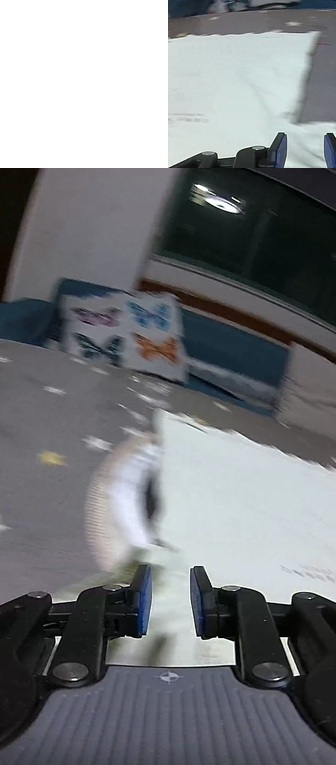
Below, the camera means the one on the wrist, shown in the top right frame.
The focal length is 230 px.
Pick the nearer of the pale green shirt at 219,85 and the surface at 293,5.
the pale green shirt at 219,85
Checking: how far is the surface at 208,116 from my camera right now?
28.1 cm
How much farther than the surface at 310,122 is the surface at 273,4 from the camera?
131.6 cm
